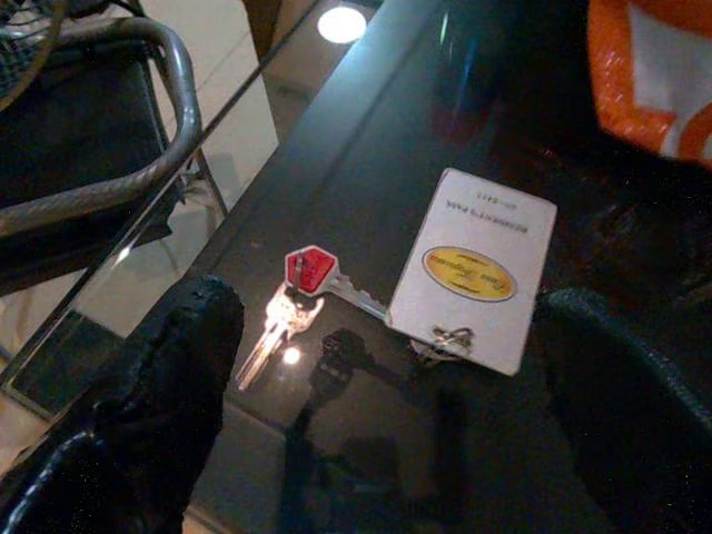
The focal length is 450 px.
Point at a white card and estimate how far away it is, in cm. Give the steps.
Pixel: (471, 275)
Edges: (413, 247), (536, 291)
Size in pixels = √((536 − 413)² + (291 − 247)²) = 131 px
Real size ≈ 5.1 cm
Distance = focal length × real size / size in pixels = 450 × 5.1 / 131 = 17.5 cm
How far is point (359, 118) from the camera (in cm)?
22.3
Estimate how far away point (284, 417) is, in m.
0.164
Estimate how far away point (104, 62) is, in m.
0.489
